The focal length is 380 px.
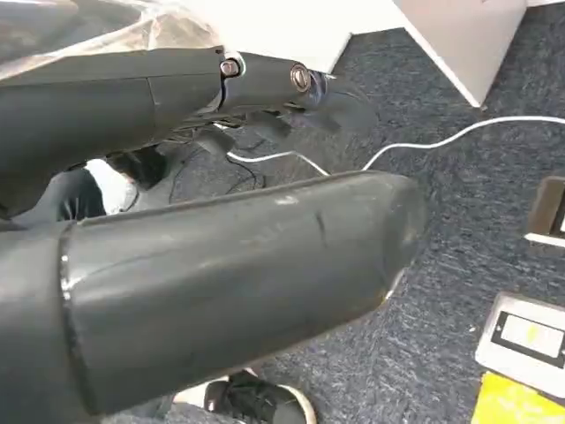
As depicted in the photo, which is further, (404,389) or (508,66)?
(508,66)

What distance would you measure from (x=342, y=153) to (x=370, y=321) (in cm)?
41.9

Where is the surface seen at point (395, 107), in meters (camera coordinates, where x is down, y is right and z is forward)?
(-0.249, 0.267, 0.903)

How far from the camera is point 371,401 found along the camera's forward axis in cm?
63.1

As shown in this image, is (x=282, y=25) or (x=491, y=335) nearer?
(x=491, y=335)

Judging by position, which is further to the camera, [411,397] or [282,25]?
[282,25]

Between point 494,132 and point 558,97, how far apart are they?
0.115 metres

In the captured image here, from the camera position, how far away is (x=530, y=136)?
0.691 metres

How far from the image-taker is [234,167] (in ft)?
3.847

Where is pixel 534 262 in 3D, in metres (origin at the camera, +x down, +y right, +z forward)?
(0.080, 0.394, 0.594)

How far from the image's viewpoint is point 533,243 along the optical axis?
1.998ft

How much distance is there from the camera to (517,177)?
67.0cm

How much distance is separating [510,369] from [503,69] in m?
0.586

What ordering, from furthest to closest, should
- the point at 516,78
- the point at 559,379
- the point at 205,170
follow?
1. the point at 205,170
2. the point at 516,78
3. the point at 559,379

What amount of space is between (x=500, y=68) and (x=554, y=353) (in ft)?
1.857

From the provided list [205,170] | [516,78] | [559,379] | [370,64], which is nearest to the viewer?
[559,379]

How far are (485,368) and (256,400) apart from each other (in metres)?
0.380

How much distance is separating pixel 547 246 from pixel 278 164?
656mm

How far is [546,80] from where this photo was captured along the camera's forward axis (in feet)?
2.366

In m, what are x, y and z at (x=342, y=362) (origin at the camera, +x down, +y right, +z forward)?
(0.277, 0.109, 0.693)

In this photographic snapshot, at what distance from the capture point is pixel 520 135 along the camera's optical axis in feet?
2.300

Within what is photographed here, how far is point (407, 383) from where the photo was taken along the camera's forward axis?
612mm

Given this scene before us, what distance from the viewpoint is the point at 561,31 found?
0.749 m
